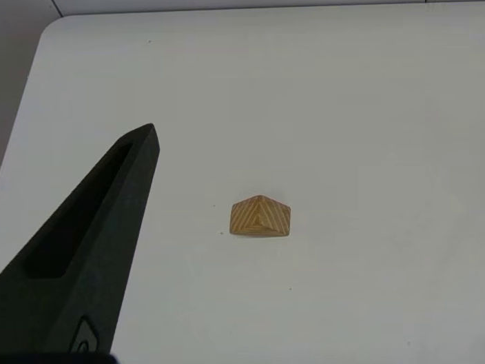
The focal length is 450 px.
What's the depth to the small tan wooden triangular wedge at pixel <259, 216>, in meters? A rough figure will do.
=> approximately 0.34 meters
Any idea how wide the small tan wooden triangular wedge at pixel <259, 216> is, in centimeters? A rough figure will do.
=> approximately 3 centimeters
